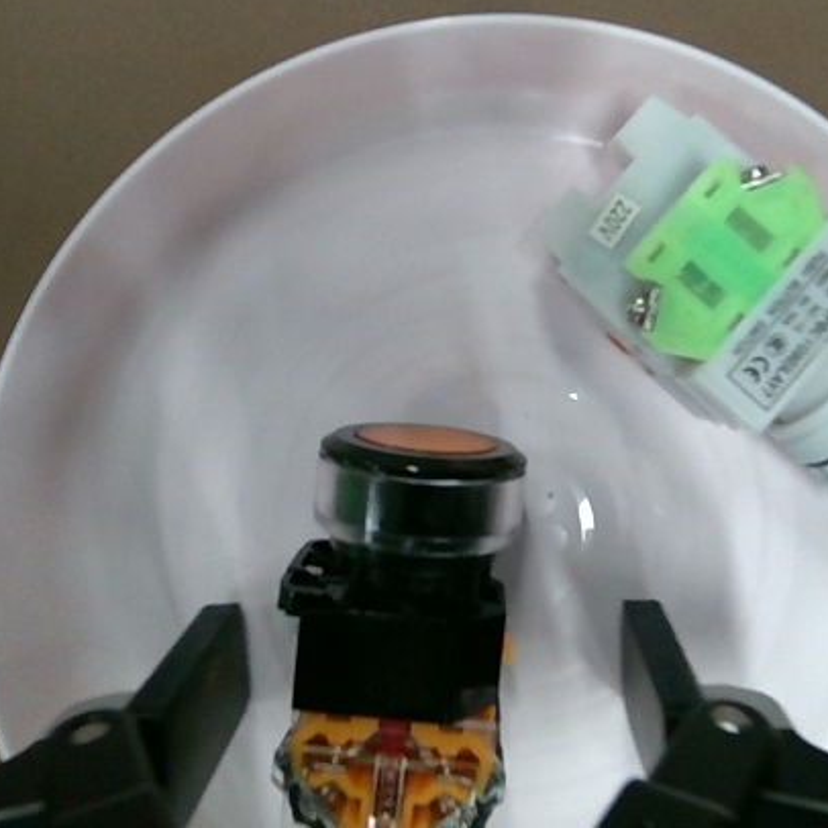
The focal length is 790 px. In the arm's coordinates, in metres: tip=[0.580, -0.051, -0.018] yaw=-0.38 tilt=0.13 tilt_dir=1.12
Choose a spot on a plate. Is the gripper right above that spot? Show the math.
Plate: at (319, 262)
Going straight down, the gripper lands at: (432, 629)
Error right in the image: about -0.020 m
Error up in the image: about 0.075 m
Image right, in the arm's axes = (cos(yaw), sin(yaw)) = (cos(-0.38), sin(-0.38)) = (0.929, -0.371)
Image up, in the arm's axes = (-sin(yaw), cos(yaw)) = (0.371, 0.929)
Move = error right * image right + error up * image up = -0.020 * (0.929, -0.371) + 0.075 * (0.371, 0.929) = (0.009, 0.077) m
Goal = tip + move = (0.580, -0.051) + (0.009, 0.077) = (0.589, 0.026) m
Length of the move = sqrt(0.009^2 + 0.077^2) = 0.078 m
Lined up (within 0.02 m)? 0.078 >= 0.02, so no
